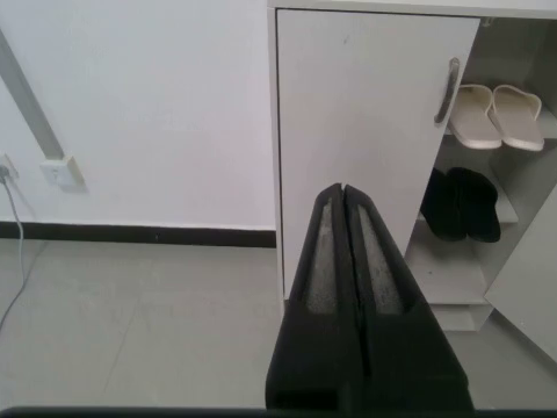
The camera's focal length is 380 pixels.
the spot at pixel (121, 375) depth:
92.2cm
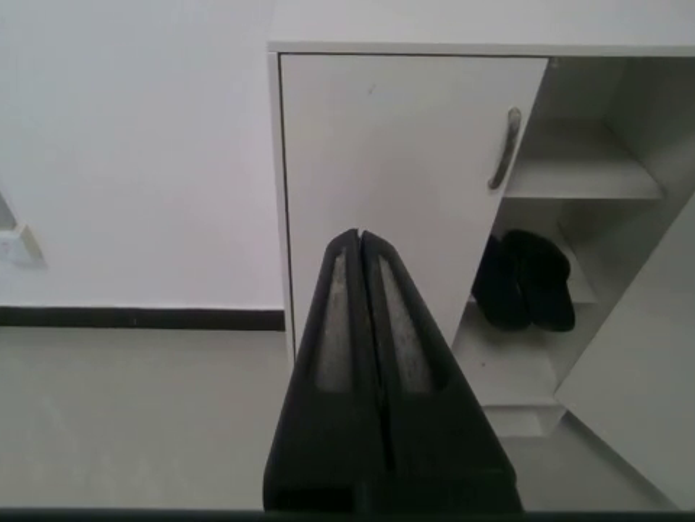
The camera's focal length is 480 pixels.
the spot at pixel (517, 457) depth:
96.5cm
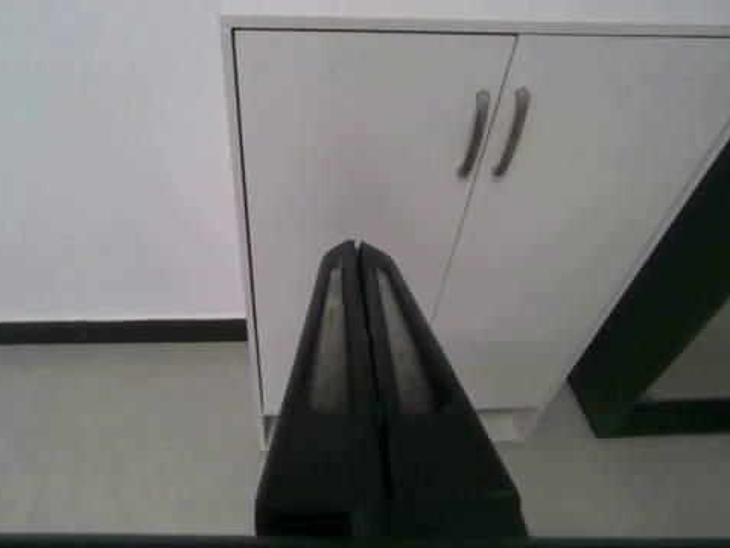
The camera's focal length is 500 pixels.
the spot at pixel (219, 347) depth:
107.2cm
